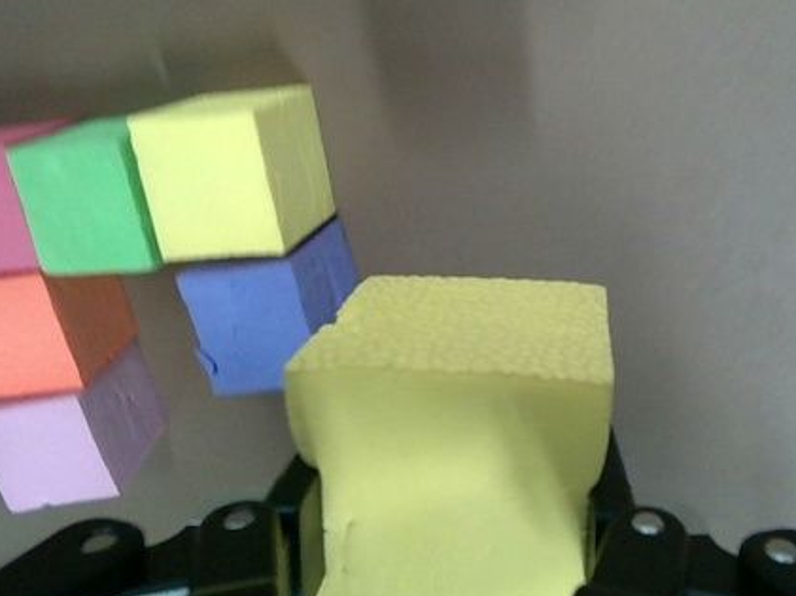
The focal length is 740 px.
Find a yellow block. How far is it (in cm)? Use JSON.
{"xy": [450, 405], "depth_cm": 12.7}
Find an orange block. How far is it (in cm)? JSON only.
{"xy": [31, 333], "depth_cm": 34.5}
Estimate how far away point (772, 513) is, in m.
0.384
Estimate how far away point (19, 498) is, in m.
0.369
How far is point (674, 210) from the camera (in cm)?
34.0
